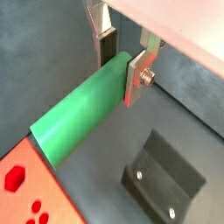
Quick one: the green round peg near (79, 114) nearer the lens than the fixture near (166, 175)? Yes
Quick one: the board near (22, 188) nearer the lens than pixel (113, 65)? No
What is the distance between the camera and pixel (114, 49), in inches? 6.3 inches
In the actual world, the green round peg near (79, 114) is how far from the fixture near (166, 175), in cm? 24.0 centimetres
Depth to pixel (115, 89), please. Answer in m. 0.141 metres
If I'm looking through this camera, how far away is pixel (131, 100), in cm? 14.6 centimetres
